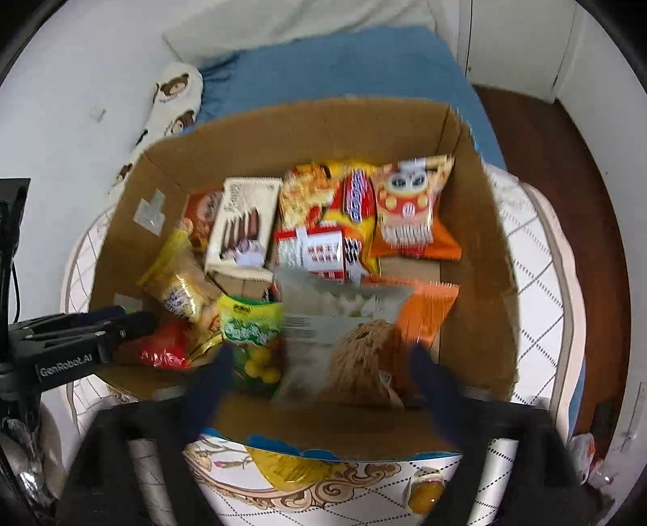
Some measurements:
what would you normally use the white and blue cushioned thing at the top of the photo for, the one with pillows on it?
It looks like a bed, which is used for sleeping or resting.
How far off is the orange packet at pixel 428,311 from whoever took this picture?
~18.5 cm
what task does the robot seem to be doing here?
picking or packing snack packets
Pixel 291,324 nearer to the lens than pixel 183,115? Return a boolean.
true
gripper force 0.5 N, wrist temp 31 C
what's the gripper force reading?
The gripper force reads 0.5 N.
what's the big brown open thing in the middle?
It's an open cardboard box.
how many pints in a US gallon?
8 pints
